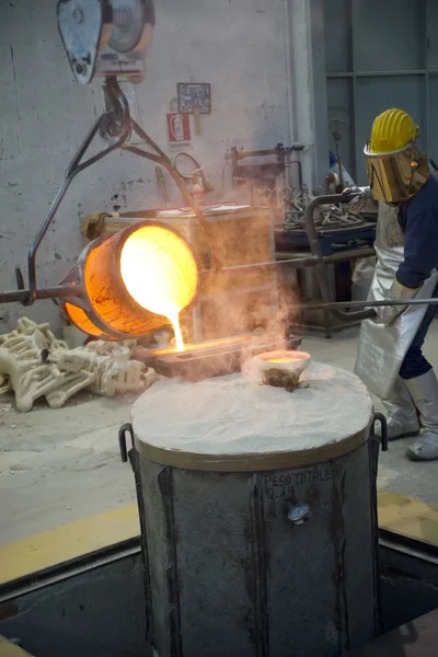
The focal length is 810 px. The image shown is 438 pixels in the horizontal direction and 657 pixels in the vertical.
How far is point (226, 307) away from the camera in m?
5.95

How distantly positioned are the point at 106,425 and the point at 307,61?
14.1 feet

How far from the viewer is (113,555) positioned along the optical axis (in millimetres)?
2326

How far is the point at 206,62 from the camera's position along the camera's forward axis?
22.2 ft

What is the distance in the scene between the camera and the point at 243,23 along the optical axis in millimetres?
7012

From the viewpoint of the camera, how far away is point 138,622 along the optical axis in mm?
2393

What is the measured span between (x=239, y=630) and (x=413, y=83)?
825 cm

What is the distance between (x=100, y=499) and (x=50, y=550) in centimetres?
114

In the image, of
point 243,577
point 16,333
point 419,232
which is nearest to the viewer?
point 243,577

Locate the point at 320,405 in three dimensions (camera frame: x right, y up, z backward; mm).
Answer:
(248, -189, -1974)

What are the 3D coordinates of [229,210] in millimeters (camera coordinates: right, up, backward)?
(71, 799, -5480)

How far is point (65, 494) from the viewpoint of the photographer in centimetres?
356

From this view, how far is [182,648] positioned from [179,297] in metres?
0.86

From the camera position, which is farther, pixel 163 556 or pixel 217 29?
pixel 217 29

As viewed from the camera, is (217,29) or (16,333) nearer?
(16,333)

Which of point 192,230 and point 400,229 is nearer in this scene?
point 400,229

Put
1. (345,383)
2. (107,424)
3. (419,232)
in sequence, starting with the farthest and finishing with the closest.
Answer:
(107,424) > (419,232) > (345,383)

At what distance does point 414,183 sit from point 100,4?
2078 mm

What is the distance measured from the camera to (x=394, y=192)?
3.38 metres

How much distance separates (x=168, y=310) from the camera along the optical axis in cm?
206

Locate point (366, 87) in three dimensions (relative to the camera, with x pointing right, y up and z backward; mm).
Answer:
(1563, 2562, -8570)

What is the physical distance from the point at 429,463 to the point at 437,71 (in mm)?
6704

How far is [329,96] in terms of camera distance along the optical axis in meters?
8.32
